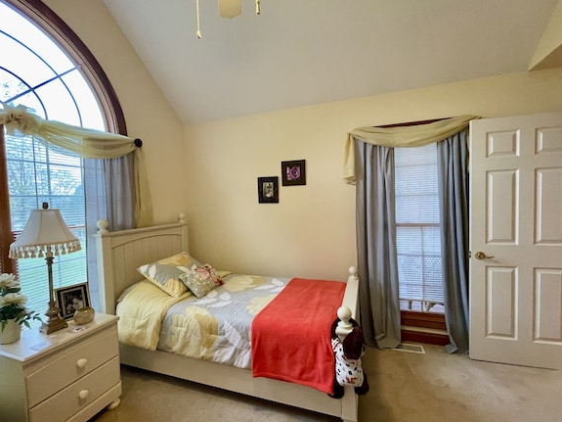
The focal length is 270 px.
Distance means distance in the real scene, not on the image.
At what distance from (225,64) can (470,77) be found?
2294mm

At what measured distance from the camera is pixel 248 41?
2.51 meters

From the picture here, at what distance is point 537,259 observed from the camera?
2222 mm

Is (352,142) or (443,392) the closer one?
(443,392)

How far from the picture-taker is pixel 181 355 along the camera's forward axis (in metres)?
2.14

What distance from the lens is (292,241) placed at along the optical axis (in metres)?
3.09

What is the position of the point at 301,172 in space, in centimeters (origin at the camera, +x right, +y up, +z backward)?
(23, 42, -300)

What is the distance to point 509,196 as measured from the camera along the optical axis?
227 centimetres

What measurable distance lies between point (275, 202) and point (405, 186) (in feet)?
4.51

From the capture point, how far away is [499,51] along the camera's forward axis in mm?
2227

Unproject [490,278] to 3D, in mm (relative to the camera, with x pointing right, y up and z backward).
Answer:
(1805, -581, -2339)

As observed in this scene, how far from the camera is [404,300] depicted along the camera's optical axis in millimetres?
2758

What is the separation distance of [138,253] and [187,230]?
720mm

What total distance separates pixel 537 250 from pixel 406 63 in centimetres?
192

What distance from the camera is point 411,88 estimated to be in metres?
2.62

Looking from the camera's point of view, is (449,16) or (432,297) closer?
(449,16)

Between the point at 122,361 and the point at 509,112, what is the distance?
401cm

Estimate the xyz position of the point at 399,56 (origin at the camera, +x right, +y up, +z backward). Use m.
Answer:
(1.04, 1.36, -2.40)

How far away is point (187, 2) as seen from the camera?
2.31 m

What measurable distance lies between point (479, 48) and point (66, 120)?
3.50 m
